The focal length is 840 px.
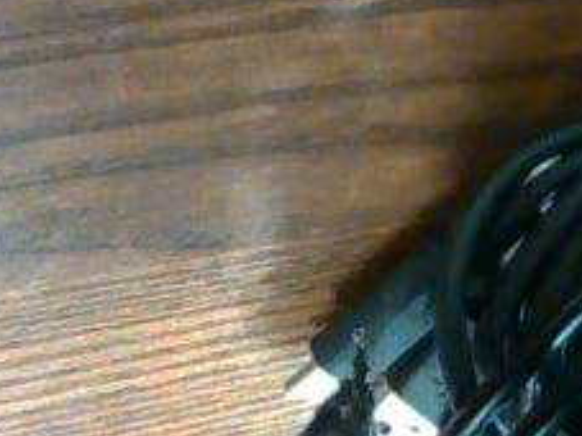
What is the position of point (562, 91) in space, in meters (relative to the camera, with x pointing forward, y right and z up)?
(0.103, 0.035, 0.016)

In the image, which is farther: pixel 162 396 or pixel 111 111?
pixel 162 396

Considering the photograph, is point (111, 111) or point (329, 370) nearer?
point (111, 111)

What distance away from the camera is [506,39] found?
97 millimetres

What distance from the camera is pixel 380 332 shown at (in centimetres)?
11.5

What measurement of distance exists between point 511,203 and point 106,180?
0.160ft

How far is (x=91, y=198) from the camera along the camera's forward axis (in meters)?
0.10

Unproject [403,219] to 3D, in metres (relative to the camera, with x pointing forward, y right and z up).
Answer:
(0.110, 0.015, 0.000)

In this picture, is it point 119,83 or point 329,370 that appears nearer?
point 119,83

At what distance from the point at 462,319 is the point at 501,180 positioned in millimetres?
18

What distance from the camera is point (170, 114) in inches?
3.82

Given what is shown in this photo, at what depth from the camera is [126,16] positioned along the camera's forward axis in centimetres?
9.0

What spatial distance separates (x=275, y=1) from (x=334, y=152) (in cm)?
2.1

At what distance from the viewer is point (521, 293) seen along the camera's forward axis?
0.10m

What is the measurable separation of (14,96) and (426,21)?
45 millimetres

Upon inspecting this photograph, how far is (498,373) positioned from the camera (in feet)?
0.33

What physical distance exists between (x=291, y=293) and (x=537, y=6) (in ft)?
0.16

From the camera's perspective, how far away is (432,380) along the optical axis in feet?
0.39

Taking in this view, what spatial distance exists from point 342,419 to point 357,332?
30 mm

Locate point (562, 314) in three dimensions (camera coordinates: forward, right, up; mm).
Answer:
(94, 31, -11)

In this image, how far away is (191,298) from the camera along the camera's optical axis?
11.2 cm
